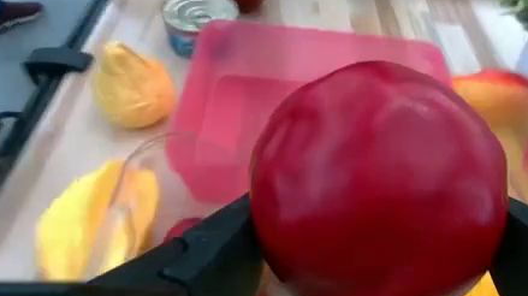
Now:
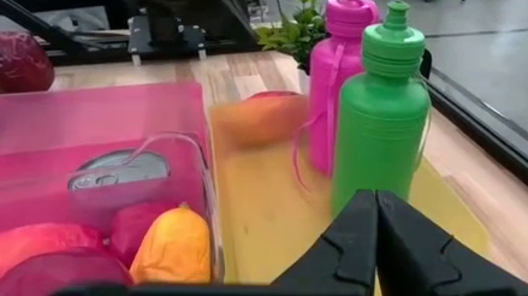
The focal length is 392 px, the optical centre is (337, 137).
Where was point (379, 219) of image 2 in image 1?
on the gripper
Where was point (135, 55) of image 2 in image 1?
out of view
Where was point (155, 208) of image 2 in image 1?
hidden
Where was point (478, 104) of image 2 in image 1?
out of view
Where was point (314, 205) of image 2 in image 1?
out of view
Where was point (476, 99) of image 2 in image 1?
out of view
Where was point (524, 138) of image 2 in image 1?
out of view
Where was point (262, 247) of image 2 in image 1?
hidden
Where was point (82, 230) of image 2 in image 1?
hidden
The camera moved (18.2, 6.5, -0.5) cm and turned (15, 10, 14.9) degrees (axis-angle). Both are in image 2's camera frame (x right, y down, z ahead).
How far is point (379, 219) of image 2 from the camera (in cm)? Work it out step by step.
In image 1: it moves with the camera, so can't triangulate
Depth by eye ≈ 8.6 cm
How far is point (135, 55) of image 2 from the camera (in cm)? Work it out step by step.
In image 1: out of view, so can't triangulate
Depth by eye ≈ 64.6 cm
